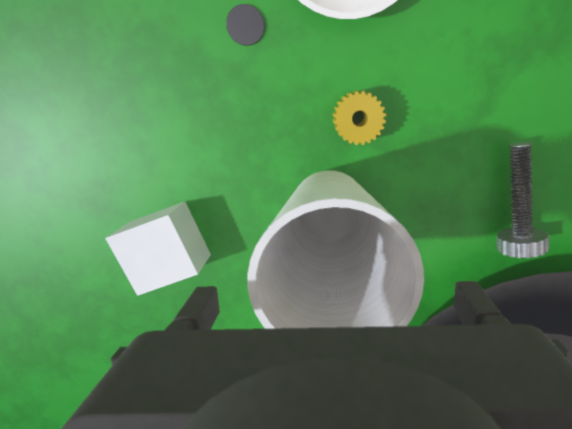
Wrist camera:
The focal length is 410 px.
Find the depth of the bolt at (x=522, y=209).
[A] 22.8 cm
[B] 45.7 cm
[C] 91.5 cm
A

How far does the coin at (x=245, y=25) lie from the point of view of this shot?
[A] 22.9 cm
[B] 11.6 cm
A

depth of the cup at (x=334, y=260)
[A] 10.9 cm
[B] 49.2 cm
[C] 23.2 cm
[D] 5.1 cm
C

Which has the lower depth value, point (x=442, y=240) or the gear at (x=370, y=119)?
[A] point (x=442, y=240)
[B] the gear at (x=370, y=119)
B

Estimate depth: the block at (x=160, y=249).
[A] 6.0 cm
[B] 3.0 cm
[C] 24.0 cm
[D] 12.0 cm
C

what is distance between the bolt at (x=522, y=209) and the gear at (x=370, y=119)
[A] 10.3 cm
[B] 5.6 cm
A

